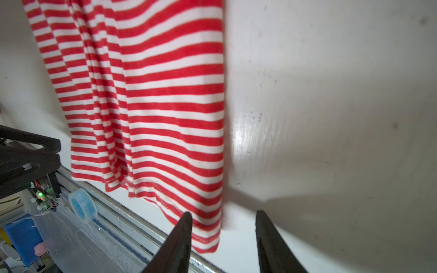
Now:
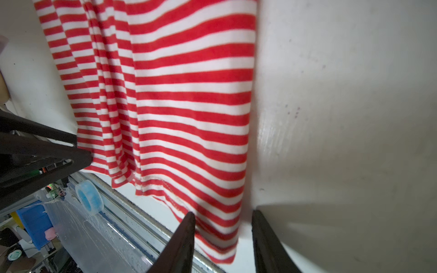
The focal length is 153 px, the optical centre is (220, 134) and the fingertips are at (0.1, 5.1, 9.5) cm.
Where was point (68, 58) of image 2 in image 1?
[59, 62]
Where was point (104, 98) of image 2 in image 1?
[96, 101]
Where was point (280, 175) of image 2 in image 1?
[252, 170]
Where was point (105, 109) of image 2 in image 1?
[97, 112]
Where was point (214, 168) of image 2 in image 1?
[197, 167]
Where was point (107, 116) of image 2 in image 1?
[99, 119]
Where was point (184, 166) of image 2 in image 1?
[172, 168]
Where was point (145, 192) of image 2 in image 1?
[137, 194]
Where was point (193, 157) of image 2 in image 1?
[179, 159]
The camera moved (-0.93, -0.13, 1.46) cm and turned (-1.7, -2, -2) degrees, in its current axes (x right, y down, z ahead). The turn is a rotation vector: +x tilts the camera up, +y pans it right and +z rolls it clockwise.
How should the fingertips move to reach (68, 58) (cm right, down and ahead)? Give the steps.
In image 1: (59, 62)
Lens distortion: small
Corrected for the turn = (59, 62) rotated by (1.7, 2, 2) degrees = (70, 54)
Parallax in y = 54 − 58 = -4 px, too small to triangulate
Depth by eye ≈ 14.1 cm
Right of the camera ≈ -14.1 cm
Down from the camera ≈ -6.6 cm
Offset = (right, down, depth) − fingertips = (-14.1, -6.6, 14.1) − (0.1, 5.1, 9.5) = (-14.2, -11.7, 4.6) cm
Between the fingers? no
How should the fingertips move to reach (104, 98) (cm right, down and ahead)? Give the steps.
In image 1: (96, 101)
Lens distortion: small
Corrected for the turn = (96, 101) rotated by (1.7, 2, 2) degrees = (105, 93)
Parallax in y = 93 − 98 = -5 px, too small to triangulate
Depth by eye ≈ 12.3 cm
Right of the camera ≈ -9.4 cm
Down from the camera ≈ -2.7 cm
Offset = (right, down, depth) − fingertips = (-9.4, -2.7, 12.3) − (0.1, 5.1, 9.5) = (-9.5, -7.8, 2.8) cm
Between the fingers? no
